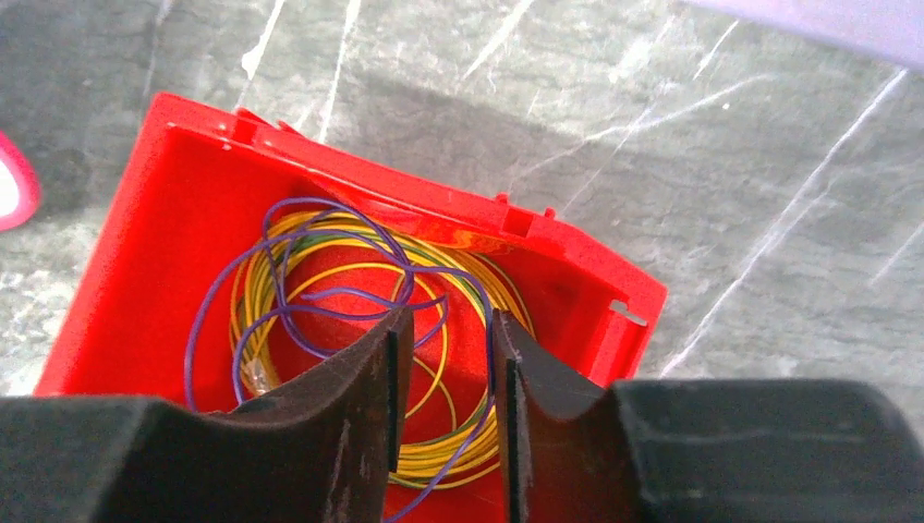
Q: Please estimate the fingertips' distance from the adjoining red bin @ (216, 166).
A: 3.9 inches
